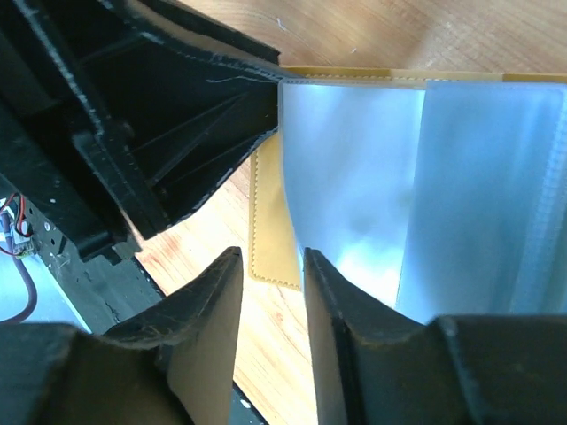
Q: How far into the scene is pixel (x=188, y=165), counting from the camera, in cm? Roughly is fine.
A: 14 centimetres or so.
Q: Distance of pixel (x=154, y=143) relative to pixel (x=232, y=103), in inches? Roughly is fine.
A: They're about 1 inch apart.
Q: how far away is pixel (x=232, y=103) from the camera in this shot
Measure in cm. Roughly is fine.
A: Close to 13 centimetres.
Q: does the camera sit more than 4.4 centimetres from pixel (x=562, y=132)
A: yes
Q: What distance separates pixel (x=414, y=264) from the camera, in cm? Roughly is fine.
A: Roughly 15 centimetres.
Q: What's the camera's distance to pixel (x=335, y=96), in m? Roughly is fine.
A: It's roughly 0.14 metres from the lens.
